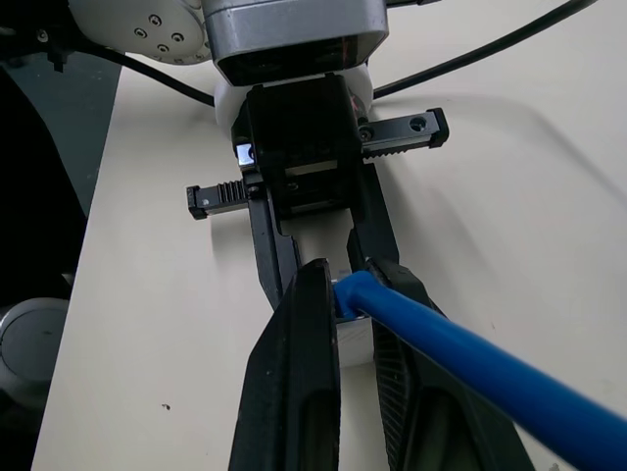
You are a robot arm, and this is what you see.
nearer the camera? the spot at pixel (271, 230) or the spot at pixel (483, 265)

the spot at pixel (271, 230)

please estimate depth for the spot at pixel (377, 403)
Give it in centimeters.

11.8 cm

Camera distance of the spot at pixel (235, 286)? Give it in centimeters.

15.6 cm

